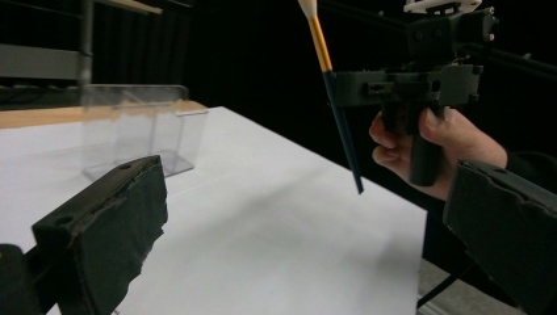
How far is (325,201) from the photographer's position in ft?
1.455

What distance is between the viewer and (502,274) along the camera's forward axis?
0.229 feet

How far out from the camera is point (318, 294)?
0.276 m

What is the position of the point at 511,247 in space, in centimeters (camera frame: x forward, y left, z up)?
(6.7, -5.5, -2.1)

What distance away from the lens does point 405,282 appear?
33.1cm

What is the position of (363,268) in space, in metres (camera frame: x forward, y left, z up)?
(0.330, -0.098, -0.129)

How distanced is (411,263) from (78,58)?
184.4cm

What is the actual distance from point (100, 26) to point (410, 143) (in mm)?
2298

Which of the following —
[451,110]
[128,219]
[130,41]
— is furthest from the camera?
[130,41]

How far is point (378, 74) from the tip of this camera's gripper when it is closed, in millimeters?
131

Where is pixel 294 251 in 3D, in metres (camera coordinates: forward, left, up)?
(0.320, -0.018, -0.105)

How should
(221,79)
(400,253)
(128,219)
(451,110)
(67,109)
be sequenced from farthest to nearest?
(221,79) > (67,109) > (400,253) > (451,110) > (128,219)

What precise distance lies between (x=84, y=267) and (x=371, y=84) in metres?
0.194

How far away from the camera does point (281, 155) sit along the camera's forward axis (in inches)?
21.67

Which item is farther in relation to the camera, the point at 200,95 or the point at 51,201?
the point at 200,95

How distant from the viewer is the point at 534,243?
62 millimetres

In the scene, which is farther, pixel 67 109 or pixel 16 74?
pixel 16 74

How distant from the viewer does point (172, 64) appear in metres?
2.537

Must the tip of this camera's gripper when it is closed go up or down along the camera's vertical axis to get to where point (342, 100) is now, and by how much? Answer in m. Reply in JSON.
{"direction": "up", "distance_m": 0.048}

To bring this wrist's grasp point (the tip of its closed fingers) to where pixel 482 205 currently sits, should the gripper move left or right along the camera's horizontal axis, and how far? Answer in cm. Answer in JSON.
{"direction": "right", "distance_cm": 4.5}

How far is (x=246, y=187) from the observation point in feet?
1.335

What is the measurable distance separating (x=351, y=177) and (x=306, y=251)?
265mm

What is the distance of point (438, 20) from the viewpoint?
9.34 inches

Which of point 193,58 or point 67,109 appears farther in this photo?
point 193,58

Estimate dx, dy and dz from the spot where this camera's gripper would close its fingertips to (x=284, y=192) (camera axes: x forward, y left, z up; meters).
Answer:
(0.315, 0.001, -0.044)

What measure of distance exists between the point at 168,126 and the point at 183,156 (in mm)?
60

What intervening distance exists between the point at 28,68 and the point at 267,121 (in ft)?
4.245
